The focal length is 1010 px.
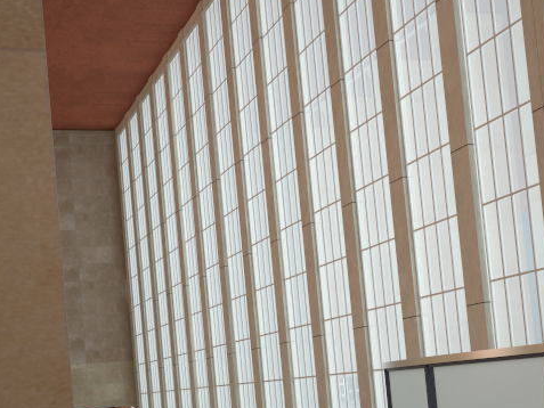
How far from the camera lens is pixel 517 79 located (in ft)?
67.5

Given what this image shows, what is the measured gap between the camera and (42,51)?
5606 mm

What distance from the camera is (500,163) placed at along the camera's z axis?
21209 millimetres

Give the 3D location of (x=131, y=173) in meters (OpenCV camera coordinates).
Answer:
(-7.71, -1.60, 57.27)

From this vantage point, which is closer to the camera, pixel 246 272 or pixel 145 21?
pixel 246 272

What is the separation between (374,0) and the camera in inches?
1050

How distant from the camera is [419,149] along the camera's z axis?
2472 cm

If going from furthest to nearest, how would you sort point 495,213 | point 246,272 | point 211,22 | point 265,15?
1. point 211,22
2. point 246,272
3. point 265,15
4. point 495,213

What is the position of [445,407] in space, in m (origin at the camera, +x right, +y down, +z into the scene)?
(1.87, 2.19, 10.66)

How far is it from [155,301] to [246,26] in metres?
19.9

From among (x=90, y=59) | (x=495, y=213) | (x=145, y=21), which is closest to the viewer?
(x=495, y=213)

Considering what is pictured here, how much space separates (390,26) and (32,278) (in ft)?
70.9

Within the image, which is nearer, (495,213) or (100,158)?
(495,213)

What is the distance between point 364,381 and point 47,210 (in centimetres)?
2315

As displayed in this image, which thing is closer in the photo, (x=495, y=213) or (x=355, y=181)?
(x=495, y=213)

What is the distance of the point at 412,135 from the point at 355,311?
19.1 ft

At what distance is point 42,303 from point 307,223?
1041 inches

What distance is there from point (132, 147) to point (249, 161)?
2112 centimetres

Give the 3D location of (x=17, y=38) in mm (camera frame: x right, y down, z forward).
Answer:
(-1328, -860, 5577)

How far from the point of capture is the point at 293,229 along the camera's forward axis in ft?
109

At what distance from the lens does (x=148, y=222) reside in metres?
53.6

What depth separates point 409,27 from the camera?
25.1m

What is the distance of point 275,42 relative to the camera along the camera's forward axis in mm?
34404
